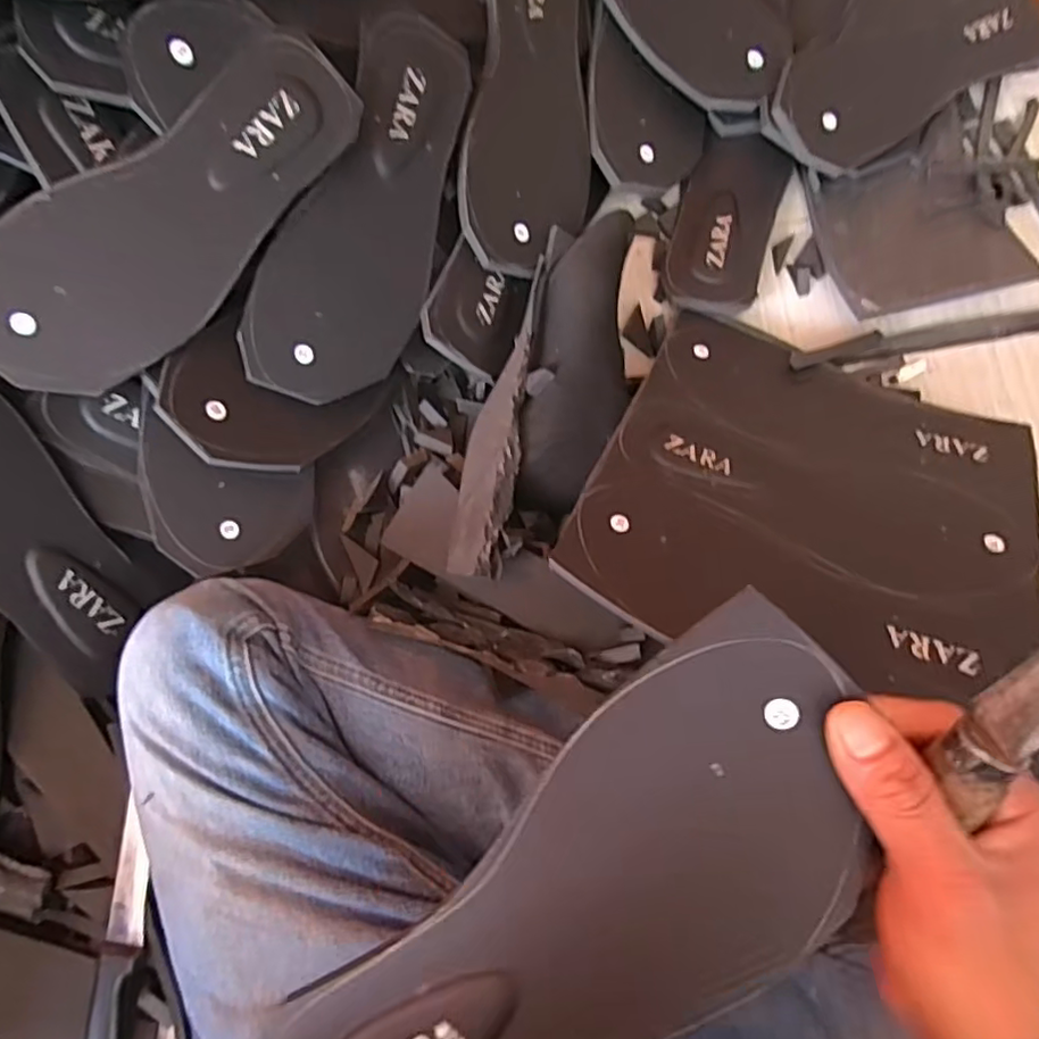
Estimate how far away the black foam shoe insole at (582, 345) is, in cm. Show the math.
Opposite edges: (606, 214), (559, 519)
Actual size ≈ 21.6 cm
Apparent size = √((606 - 559)² + (519 - 214)²) = 309 px
Focal length ≈ 670 px
Distance = focal length × actual size / apparent size = 670 × 21.6 / 309 = 46.8 cm
